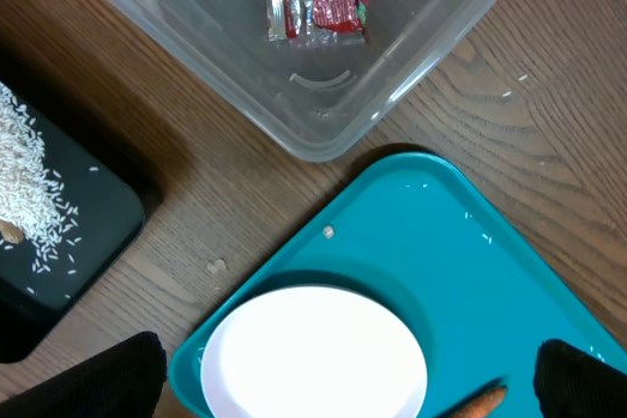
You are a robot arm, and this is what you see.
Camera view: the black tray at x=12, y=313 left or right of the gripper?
left

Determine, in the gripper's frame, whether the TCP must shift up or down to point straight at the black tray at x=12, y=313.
down

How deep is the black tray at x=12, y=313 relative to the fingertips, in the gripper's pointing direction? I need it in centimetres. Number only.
17.3

